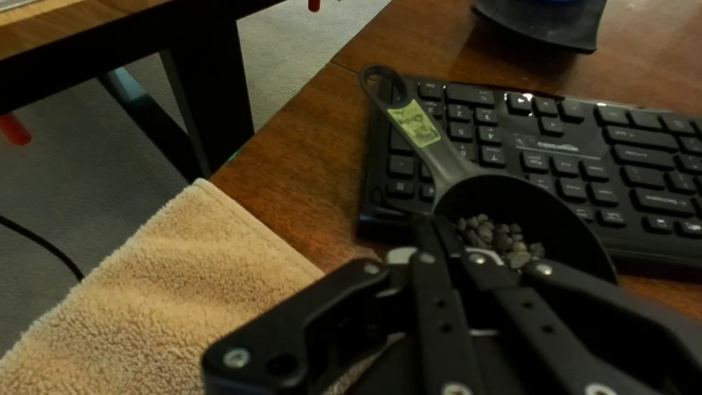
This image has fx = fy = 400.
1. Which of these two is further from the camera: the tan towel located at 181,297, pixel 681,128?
pixel 681,128
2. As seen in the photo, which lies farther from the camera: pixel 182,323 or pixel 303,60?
pixel 303,60
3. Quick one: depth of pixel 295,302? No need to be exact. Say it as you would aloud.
one hundred four millimetres
